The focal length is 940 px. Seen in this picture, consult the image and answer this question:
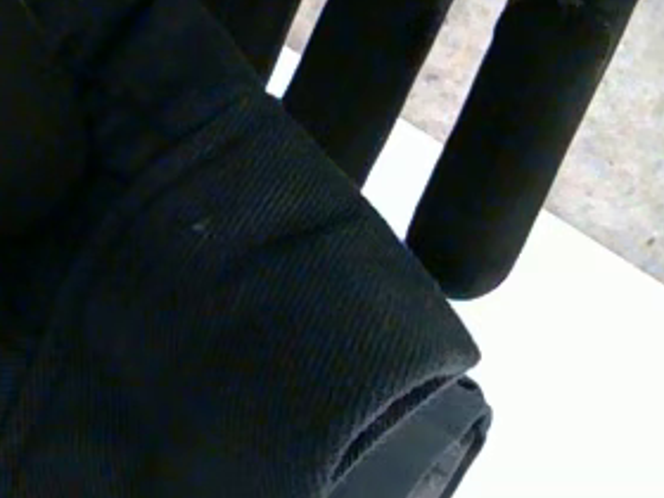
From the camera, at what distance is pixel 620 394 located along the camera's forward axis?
509mm

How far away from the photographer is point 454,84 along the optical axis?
0.611 metres

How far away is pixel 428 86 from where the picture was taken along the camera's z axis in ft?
2.022

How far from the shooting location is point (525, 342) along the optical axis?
0.498 meters

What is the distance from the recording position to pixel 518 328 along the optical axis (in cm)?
50.4

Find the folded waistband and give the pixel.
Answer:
(131, 318)

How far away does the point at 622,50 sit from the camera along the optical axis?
22.85 inches

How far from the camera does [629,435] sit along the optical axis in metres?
0.490
